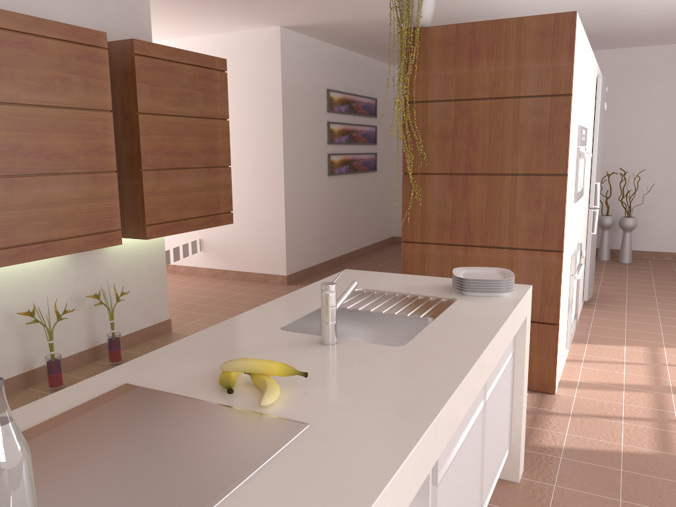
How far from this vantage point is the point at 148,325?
13.9 feet

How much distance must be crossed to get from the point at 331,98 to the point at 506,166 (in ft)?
12.3

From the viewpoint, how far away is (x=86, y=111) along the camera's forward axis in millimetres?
3187

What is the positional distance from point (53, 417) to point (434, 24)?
5.20m

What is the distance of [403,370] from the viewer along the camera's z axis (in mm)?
1442

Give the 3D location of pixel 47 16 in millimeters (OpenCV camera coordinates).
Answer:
(-1661, -1355, 3343)

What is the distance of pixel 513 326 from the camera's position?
1973 millimetres

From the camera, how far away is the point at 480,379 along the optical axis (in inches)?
61.1

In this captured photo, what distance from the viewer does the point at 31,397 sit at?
3252 millimetres

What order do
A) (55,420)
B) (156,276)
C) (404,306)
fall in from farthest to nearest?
(156,276)
(404,306)
(55,420)

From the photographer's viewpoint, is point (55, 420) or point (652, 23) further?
point (652, 23)

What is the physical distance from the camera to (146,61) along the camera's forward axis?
11.7 ft

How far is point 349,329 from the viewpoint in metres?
2.05

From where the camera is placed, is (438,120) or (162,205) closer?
(438,120)

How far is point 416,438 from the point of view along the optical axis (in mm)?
1100

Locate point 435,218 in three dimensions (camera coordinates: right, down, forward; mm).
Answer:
(559, -199, 3360)

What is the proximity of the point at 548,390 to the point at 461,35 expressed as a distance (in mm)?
1988

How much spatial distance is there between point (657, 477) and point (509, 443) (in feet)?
2.16

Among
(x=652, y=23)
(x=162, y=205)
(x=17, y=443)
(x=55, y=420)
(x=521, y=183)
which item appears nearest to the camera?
(x=17, y=443)

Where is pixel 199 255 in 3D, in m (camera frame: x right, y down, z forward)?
(-1.51, 0.02, 6.38)

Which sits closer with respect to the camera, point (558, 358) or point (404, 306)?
point (404, 306)

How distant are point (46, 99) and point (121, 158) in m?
0.72

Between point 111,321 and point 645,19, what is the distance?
5254 mm
